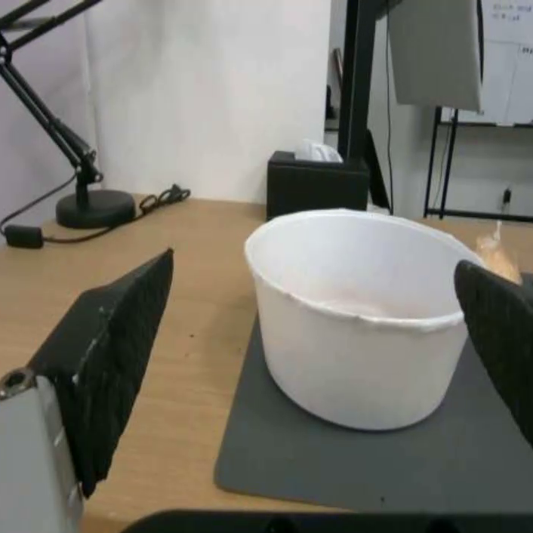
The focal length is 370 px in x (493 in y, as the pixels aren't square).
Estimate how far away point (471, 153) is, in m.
2.863
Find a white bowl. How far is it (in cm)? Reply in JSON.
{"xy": [364, 327], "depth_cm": 25.7}
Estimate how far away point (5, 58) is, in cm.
63.3
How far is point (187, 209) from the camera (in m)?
0.788
